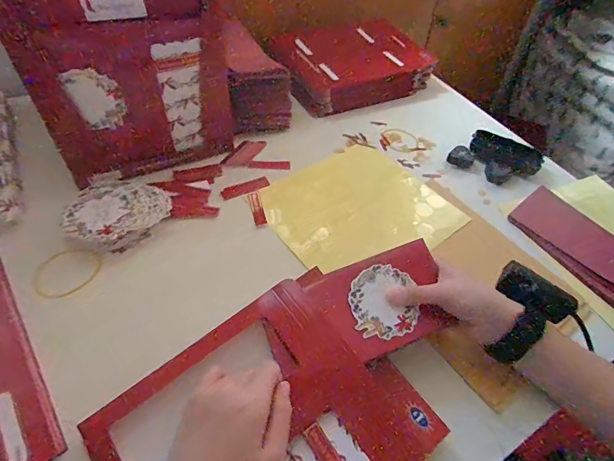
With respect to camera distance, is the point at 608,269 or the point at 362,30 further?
the point at 362,30

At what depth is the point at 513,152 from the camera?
58.9 cm

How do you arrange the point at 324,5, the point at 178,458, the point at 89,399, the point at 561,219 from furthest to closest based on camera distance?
the point at 324,5, the point at 561,219, the point at 89,399, the point at 178,458

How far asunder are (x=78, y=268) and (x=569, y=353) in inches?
20.16

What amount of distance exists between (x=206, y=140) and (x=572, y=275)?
0.51m

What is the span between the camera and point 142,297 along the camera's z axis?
1.426 ft

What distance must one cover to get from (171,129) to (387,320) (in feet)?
1.17

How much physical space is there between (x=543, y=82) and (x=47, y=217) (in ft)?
4.56

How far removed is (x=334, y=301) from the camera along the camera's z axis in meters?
0.36

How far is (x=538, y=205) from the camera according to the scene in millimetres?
528

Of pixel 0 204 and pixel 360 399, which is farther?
pixel 0 204

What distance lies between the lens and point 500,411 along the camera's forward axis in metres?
0.35

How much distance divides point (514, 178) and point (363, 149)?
0.780 feet

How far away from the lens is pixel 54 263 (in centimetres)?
44.0

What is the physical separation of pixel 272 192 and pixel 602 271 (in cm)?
43.4

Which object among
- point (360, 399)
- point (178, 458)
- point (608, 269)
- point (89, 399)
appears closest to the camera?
point (178, 458)

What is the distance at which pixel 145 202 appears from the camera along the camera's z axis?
46.0 centimetres

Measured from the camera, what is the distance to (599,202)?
55.0 cm

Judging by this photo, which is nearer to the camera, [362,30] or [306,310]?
[306,310]

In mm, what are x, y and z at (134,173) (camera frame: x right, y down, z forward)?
(-215, -72, 507)

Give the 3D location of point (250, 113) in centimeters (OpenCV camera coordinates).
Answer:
(-8.1, -17.3, 57.7)

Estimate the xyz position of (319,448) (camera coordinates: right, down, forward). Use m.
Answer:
(0.011, 0.170, 0.300)

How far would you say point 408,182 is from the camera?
561mm
